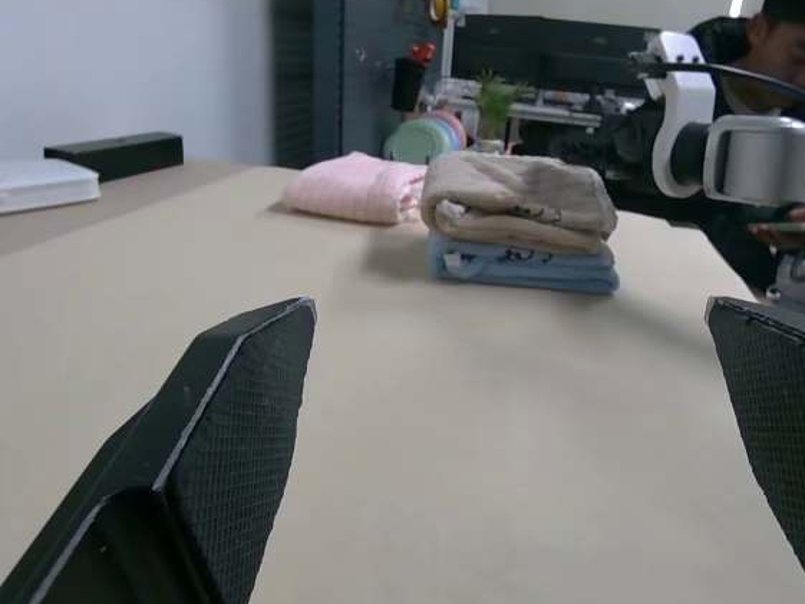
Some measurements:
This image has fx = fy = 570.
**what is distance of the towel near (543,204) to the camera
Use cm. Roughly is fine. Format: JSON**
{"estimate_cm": 46}

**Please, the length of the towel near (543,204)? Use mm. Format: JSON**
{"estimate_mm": 152}

